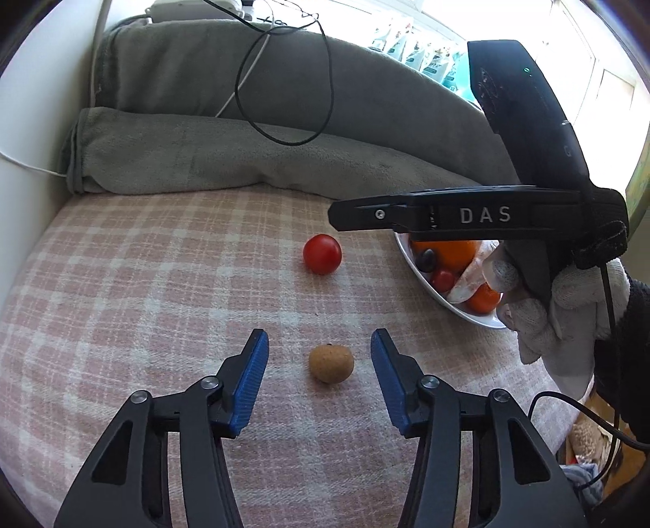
> what is distance of pixel [285, 331] to the camera
Answer in cm. Digits only.
16.6
> Length of the straight line joining pixel [285, 331] and pixel [484, 326] (cm)? Digits only.
16.5
> Distance between pixel [287, 86] and pixel [329, 289] please
Answer in cm. Digits only.
23.6
> Find the distance between pixel [370, 366] and the camera. Answer in cm. Digits only.
16.7
> Relative to the camera, is pixel [329, 289] farther off than pixel [440, 222]?
Yes
